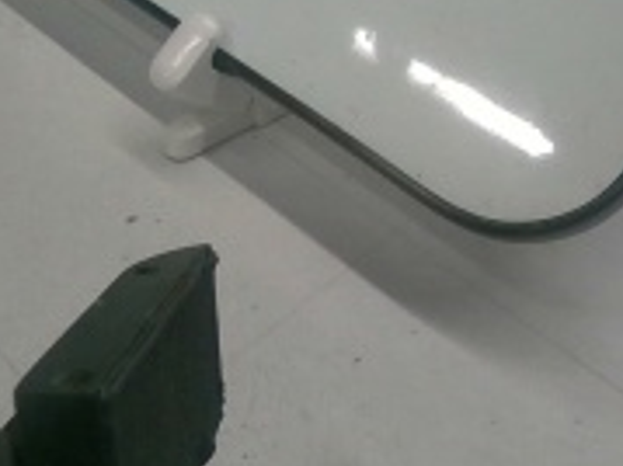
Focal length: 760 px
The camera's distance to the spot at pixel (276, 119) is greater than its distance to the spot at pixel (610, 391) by 6.0 centimetres.
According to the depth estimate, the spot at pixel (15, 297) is 18.5 centimetres from the camera.
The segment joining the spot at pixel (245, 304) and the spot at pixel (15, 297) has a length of 5.3 centimetres.
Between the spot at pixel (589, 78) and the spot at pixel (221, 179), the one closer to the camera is the spot at pixel (589, 78).
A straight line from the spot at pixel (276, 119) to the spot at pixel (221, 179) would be 2.9 centimetres long.
